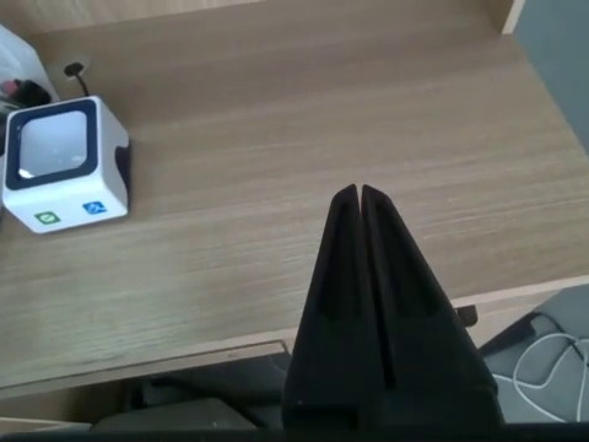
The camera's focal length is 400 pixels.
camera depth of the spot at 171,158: 19 in
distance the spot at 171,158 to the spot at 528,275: 16 in
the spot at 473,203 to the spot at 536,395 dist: 33 in
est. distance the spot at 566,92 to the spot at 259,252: 57 in
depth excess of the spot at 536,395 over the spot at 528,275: 24 in
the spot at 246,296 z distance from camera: 15 in
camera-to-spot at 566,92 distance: 53 in
